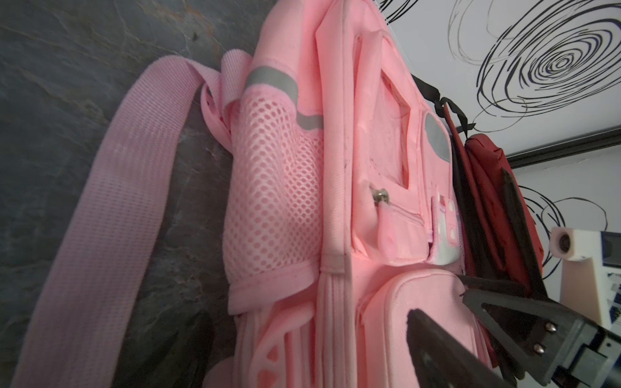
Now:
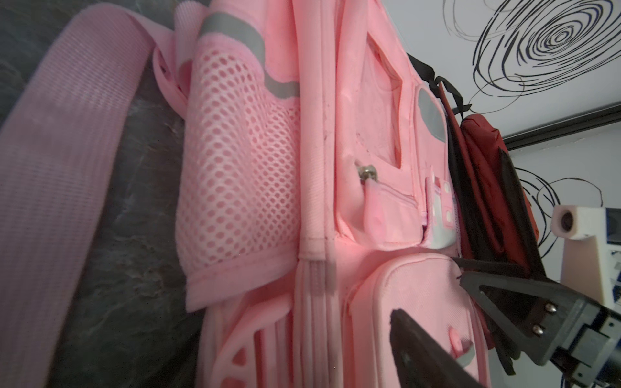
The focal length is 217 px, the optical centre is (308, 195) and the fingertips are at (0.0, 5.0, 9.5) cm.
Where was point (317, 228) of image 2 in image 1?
[338, 246]
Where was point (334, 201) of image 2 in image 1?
[351, 220]
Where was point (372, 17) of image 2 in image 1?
[385, 56]
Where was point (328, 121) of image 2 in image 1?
[347, 151]
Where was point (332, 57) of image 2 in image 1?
[351, 95]
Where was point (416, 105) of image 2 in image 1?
[423, 129]
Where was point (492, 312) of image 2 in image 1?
[494, 330]
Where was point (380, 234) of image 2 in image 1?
[392, 252]
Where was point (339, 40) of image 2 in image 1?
[357, 79]
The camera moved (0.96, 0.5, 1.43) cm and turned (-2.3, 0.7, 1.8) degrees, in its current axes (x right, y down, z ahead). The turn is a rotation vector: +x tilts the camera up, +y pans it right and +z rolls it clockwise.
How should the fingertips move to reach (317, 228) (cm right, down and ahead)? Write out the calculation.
Same point in image 1: (338, 246)
Lens distortion: small
With the camera's turn undone = (338, 246) rotated by (2.3, -0.7, -1.8) degrees = (336, 236)
Disparity in x = 336 - 317 = 19 px
Pixels from centre = 336 - 308 = 28 px
Depth = (focal length * move right - pixels from centre * move ahead) / disparity = (217 * 0.96 - 28 * 1.43) / 19 = (208.32 - 40.04) / 19 = 168.28 / 19 = 8.9 cm
Right of the camera = (x - centre x) * depth / focal length = (317 - 308) * 8.9 / 217 = 0.4 cm
Down from the camera = (y - centre y) * depth / focal length = (228 - 195) * 8.9 / 217 = 1.4 cm
From the fingertips = (right, down, depth) - fingertips = (0.4, 1.4, 8.9) - (0.0, 5.0, 9.5) = (0.4, -3.6, -0.6) cm
Would closing now pinch that exact spot? no
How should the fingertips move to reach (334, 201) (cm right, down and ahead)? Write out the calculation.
Same point in image 1: (351, 220)
Lens distortion: small
With the camera's turn undone = (351, 220) rotated by (2.3, -0.7, -1.8) degrees = (349, 210)
Disparity in x = 349 - 334 = 15 px
Pixels from centre = 349 - 308 = 41 px
Depth = (focal length * move right - pixels from centre * move ahead) / disparity = (217 * 0.96 - 41 * 1.43) / 15 = (208.32 - 58.63) / 15 = 149.69 / 15 = 10.0 cm
Right of the camera = (x - centre x) * depth / focal length = (334 - 308) * 10.0 / 217 = 1.2 cm
Down from the camera = (y - centre y) * depth / focal length = (201 - 195) * 10.0 / 217 = 0.3 cm
From the fingertips = (right, down, depth) - fingertips = (1.2, 0.3, 10.0) - (0.0, 5.0, 9.5) = (1.2, -4.7, 0.5) cm
Would closing now pinch that exact spot? no
